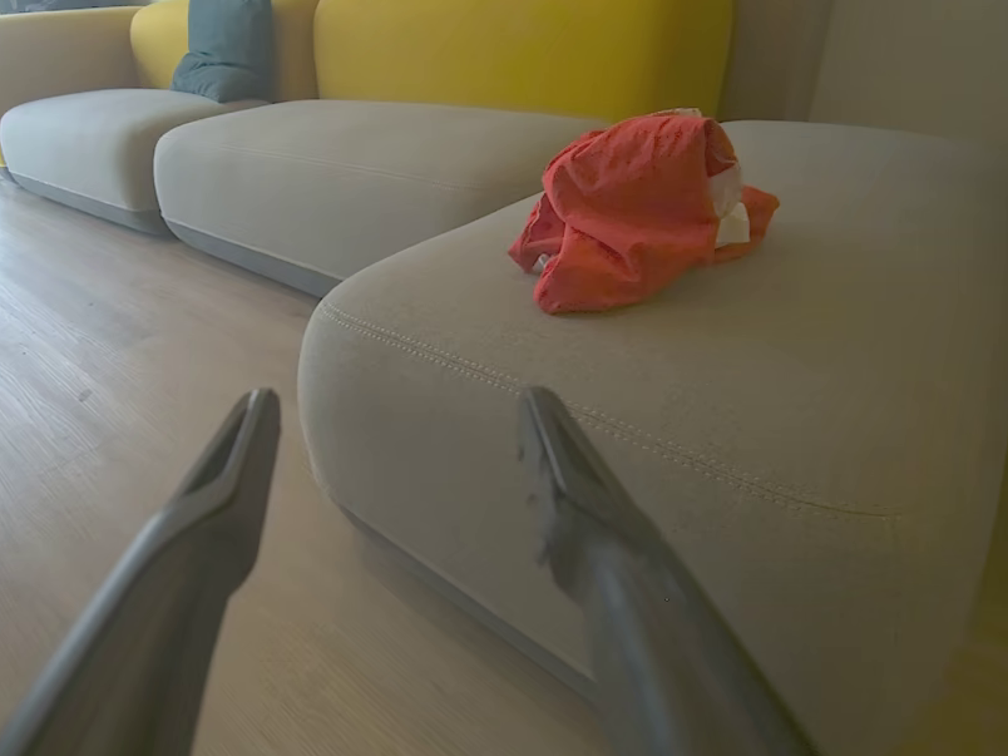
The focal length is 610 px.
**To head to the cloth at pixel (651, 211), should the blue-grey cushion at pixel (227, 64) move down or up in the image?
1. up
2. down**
2

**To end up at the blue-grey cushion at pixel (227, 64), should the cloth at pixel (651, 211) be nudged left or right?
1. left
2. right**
1

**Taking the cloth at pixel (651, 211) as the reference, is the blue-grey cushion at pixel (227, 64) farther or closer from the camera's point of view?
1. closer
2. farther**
2

